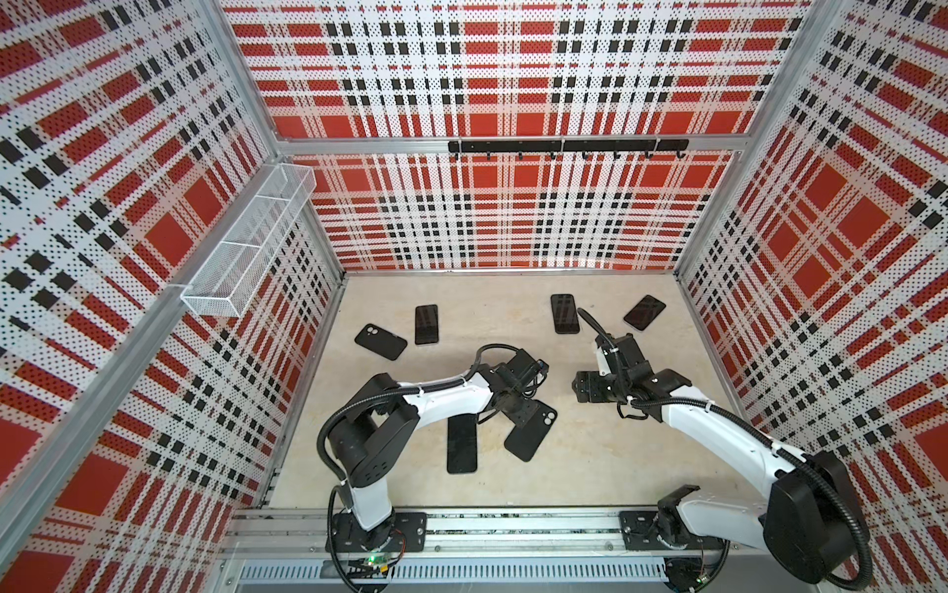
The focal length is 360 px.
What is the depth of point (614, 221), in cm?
114.4
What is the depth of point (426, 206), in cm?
109.0
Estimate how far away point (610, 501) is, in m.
0.790
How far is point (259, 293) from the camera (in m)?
0.862
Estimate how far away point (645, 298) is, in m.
1.151
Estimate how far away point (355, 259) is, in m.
1.229
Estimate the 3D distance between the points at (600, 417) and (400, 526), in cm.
52.0
